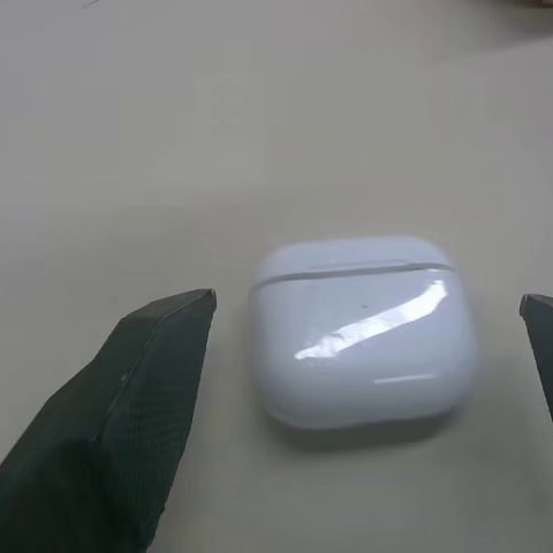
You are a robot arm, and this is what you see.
What's the range from the camera to the case located at (363, 327)? A rough figure will do. Answer: 0.09 metres.
Give me the width of the case located at (363, 327), please. A rough figure will do. Answer: 0.04 metres.
